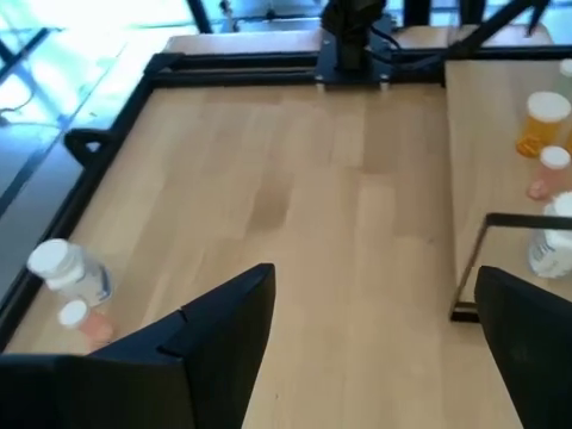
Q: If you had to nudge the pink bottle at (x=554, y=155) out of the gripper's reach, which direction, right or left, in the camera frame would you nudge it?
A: right
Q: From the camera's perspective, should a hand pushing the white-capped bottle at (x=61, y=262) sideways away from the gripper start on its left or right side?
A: right
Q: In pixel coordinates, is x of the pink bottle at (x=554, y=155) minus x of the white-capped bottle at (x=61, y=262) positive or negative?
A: positive
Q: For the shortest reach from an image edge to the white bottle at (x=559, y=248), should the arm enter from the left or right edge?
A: right
